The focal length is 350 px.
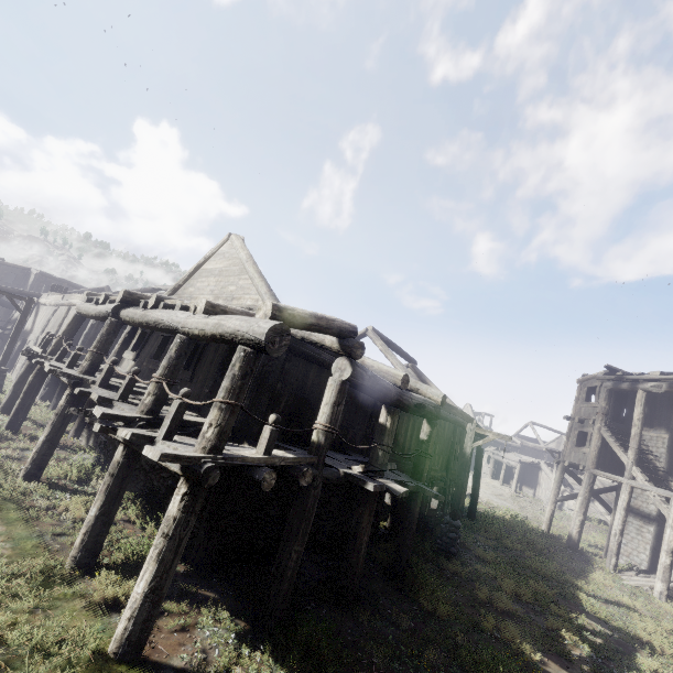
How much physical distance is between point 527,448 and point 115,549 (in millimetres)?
49931

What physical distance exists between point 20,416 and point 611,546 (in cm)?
2629

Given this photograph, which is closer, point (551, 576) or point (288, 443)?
point (288, 443)

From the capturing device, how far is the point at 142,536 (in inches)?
308

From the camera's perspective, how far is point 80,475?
1011 cm

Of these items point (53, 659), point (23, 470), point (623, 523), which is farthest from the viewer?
point (623, 523)

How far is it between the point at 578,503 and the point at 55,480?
2435 centimetres

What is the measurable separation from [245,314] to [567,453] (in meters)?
23.0

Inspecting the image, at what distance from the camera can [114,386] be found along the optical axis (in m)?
9.01

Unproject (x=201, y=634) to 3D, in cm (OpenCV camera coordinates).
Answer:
(-218, 480, 554)

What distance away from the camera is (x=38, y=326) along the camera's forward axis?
2257 centimetres

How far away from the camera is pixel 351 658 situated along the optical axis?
588 cm

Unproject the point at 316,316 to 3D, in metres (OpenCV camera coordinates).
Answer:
(-0.40, -0.38, 6.98)

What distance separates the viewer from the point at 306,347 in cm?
944

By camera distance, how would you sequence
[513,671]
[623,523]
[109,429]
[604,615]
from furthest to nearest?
[623,523] > [604,615] > [513,671] > [109,429]

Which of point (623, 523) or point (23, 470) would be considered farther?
point (623, 523)

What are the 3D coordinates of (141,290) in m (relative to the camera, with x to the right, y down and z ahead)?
(-14.44, -3.39, 25.82)

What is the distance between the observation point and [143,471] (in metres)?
10.1

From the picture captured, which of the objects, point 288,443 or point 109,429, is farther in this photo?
point 288,443

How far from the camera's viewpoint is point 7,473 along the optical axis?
8.81 m

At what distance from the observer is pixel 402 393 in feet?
29.7

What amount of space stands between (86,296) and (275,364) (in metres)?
9.23

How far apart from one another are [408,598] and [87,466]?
33.5ft
